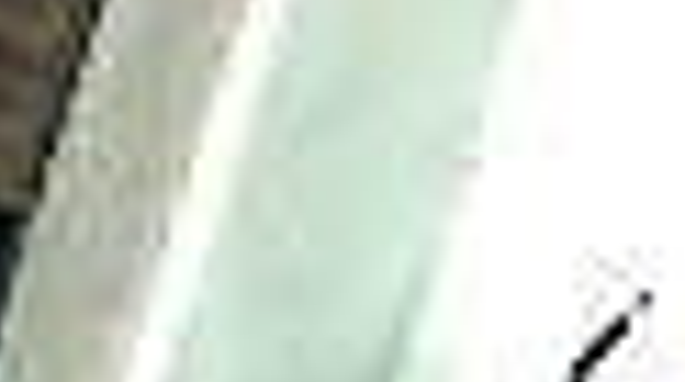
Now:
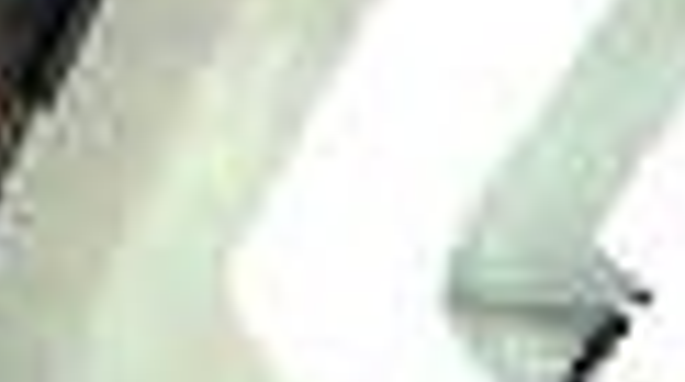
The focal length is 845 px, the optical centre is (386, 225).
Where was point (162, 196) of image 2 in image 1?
out of view
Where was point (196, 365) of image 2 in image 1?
out of view
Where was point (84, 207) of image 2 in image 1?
out of view
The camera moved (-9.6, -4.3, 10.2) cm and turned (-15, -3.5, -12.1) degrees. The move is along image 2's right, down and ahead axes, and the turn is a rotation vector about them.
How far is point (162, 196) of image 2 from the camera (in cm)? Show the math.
In image 1: out of view, so can't triangulate
Estimated depth ≈ 190.4 cm
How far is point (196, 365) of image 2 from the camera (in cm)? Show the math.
In image 1: out of view, so can't triangulate
Estimated depth ≈ 175.3 cm
